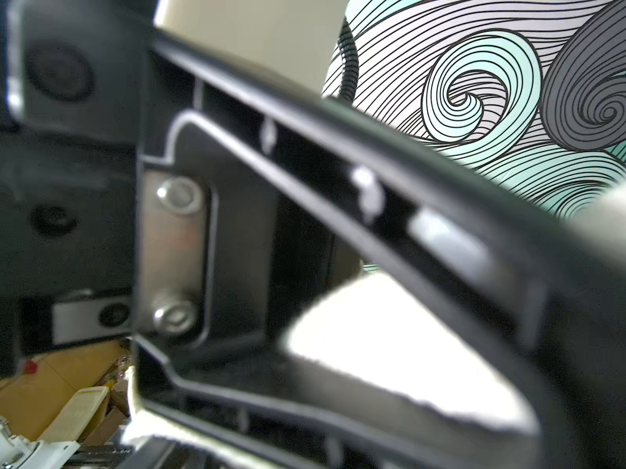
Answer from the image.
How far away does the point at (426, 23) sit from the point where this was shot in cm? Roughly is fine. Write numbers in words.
thirty-eight centimetres
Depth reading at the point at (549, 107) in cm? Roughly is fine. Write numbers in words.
thirty-seven centimetres
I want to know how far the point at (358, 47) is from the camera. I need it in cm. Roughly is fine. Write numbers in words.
forty-two centimetres
